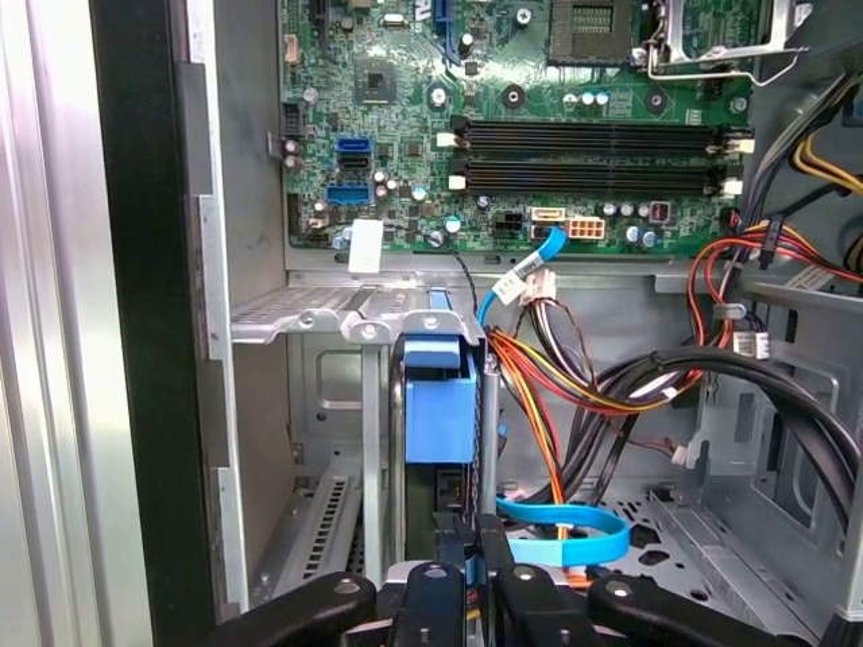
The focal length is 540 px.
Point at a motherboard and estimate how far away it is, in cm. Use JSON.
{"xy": [472, 124], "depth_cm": 27.4}
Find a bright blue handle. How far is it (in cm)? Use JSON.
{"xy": [585, 551], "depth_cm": 16.4}
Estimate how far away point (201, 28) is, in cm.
13.2
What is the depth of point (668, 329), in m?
0.314
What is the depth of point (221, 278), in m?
0.144
